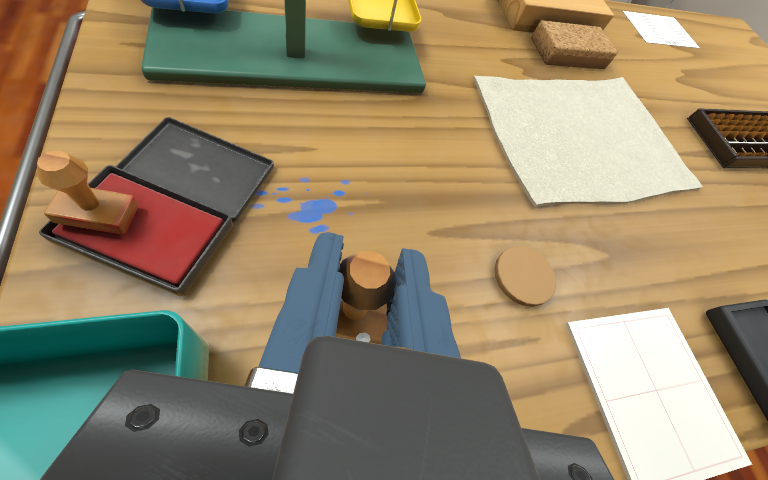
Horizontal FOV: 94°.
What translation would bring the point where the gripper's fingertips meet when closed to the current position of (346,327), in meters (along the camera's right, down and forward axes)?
(-0.010, 0.030, 0.017)

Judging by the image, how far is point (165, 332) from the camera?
0.751 feet

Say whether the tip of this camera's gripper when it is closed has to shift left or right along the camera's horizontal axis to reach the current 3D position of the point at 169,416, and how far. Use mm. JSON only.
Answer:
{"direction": "left", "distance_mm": 28}

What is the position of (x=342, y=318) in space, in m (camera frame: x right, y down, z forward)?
(-0.020, 0.038, 0.176)

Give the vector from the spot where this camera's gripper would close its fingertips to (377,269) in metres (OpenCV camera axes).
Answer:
(0.005, -0.001, -0.019)

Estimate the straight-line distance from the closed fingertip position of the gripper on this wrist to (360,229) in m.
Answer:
0.177

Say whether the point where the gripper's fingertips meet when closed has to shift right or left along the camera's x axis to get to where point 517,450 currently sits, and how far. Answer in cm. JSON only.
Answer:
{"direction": "right", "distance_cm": 2.4}

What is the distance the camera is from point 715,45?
2.214ft

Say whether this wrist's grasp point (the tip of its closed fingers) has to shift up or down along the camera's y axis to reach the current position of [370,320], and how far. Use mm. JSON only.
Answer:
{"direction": "down", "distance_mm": 28}

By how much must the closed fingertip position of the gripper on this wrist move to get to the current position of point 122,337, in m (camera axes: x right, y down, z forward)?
(-0.154, 0.048, 0.065)

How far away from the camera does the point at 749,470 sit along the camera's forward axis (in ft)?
3.464

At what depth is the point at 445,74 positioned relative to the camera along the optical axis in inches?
18.39

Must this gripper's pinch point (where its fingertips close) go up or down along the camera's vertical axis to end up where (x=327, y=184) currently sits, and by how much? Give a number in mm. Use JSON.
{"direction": "up", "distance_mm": 66}

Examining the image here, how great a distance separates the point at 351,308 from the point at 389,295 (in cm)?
2.6

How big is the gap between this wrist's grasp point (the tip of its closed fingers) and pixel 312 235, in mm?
173

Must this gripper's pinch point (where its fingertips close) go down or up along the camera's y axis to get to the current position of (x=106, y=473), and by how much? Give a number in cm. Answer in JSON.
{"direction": "down", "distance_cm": 2.1}

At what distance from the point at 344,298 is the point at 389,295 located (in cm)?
1.8

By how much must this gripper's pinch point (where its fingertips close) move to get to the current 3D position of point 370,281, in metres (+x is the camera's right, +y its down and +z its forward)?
(0.003, 0.003, -0.022)

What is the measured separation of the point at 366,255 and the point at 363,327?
0.051 metres

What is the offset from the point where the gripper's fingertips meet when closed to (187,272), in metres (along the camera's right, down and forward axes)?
(-0.141, 0.012, 0.115)
